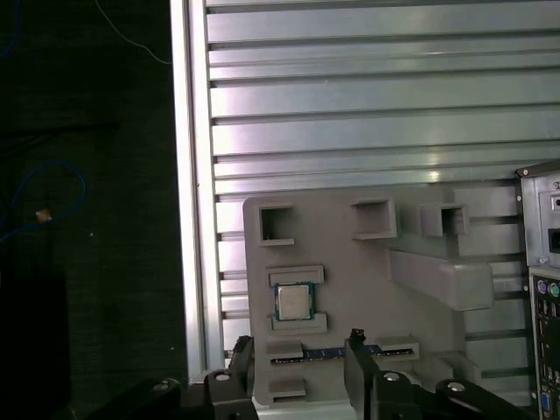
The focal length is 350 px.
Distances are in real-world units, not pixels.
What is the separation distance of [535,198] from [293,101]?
0.882 feet

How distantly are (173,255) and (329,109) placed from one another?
0.96m

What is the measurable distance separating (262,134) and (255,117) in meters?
0.02

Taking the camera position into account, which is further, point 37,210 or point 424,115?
point 37,210

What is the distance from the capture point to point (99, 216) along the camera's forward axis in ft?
3.93

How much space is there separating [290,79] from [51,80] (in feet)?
4.02

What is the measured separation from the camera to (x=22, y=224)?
1191mm

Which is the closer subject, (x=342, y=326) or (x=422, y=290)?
(x=422, y=290)

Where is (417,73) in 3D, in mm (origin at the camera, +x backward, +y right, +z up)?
(-367, 148, 151)

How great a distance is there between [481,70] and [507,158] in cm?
9.9

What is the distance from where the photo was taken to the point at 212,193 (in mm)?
359

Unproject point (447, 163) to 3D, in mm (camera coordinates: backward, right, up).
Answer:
(-364, 178, 55)

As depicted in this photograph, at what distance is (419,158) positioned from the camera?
1.194 feet

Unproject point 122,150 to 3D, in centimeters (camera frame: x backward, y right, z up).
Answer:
(-120.5, -54.7, 22.6)

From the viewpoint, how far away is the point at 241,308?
35.6 centimetres

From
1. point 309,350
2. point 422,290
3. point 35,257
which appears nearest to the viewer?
point 422,290

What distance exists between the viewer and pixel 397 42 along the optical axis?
36.7 cm

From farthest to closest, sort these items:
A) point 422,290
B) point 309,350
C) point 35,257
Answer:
point 35,257
point 309,350
point 422,290

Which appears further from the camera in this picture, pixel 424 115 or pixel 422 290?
pixel 424 115

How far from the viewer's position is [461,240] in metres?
0.36

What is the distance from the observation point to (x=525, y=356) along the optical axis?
36.0cm

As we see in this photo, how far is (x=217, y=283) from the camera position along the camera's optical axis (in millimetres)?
356

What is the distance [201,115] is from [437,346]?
1.117ft
